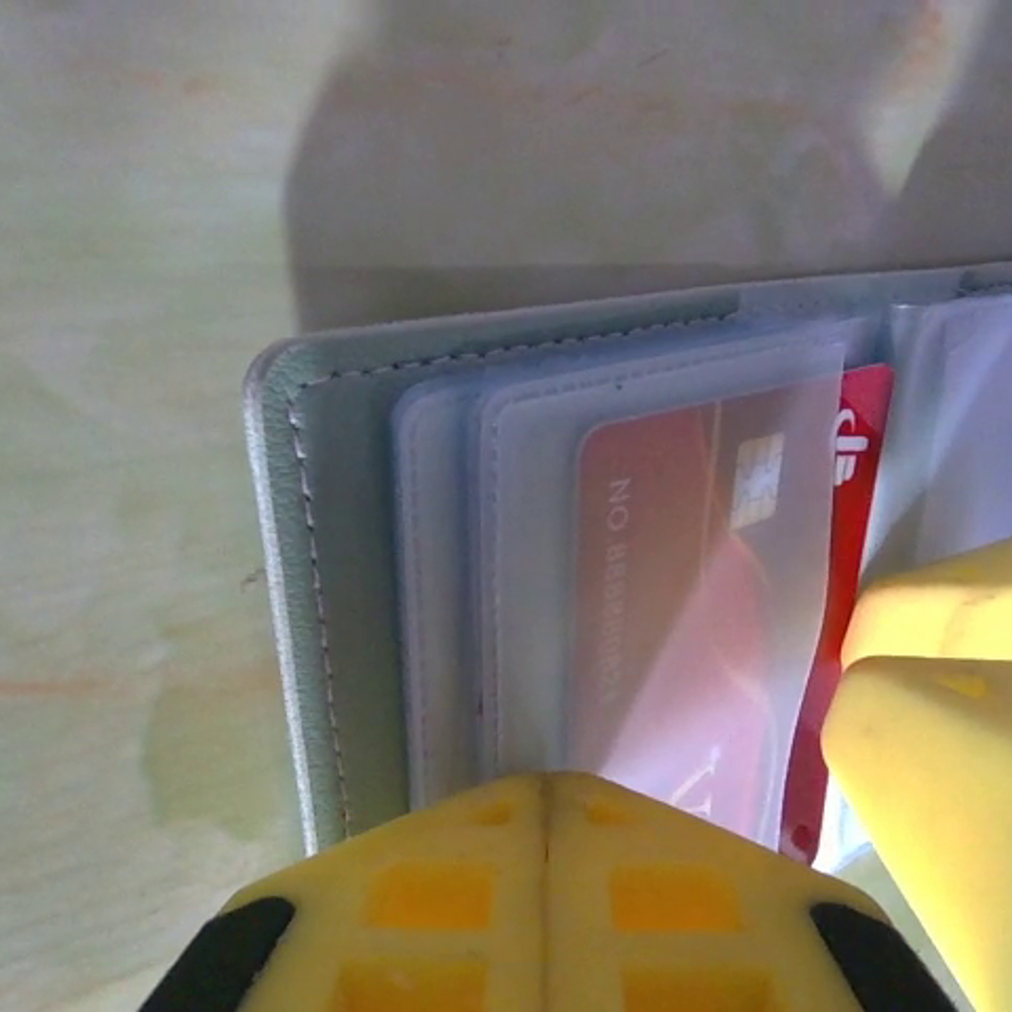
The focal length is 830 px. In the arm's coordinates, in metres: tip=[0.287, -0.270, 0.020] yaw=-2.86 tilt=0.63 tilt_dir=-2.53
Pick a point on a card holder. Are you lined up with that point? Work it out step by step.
Card holder: pixel (323, 395)
Going straight down, the gripper lands at: (547, 764)
Error right in the image ≈ -0.021 m
Error up in the image ≈ 0.045 m
Image right, in the arm's axes = (cos(yaw), sin(yaw)) = (cos(-2.86), sin(-2.86)) = (-0.961, -0.278)
Image up, in the arm's axes = (-sin(yaw), cos(yaw)) = (0.278, -0.961)
Move = error right × image right + error up × image up = -0.021 × (-0.961, -0.278) + 0.045 × (0.278, -0.961) = (0.033, -0.037) m
Goal = tip + move = (0.287, -0.270) + (0.033, -0.037) = (0.320, -0.307) m
Length of the move = √(0.033² + (-0.037)²) = 0.050 m
Lined up (within 0.02 m)? 0.050 ≥ 0.02, so no
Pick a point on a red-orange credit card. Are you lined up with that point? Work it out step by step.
Red-orange credit card: pixel (679, 601)
Going straight down, the gripper lands at: (547, 764)
Error right in the image ≈ 0.017 m
Error up in the image ≈ 0.018 m
Image right, in the arm's axes = (cos(yaw), sin(yaw)) = (cos(-2.86), sin(-2.86)) = (-0.961, -0.278)
Image up, in the arm's axes = (-sin(yaw), cos(yaw)) = (0.278, -0.961)
Move = error right × image right + error up × image up = 0.017 × (-0.961, -0.278) + 0.018 × (0.278, -0.961) = (-0.011, -0.022) m
Goal = tip + move = (0.287, -0.270) + (-0.011, -0.022) = (0.276, -0.292) m
Length of the move = √((-0.011)² + (-0.022)²) = 0.025 m
Lined up (within 0.02 m)? 0.025 ≥ 0.02, so no
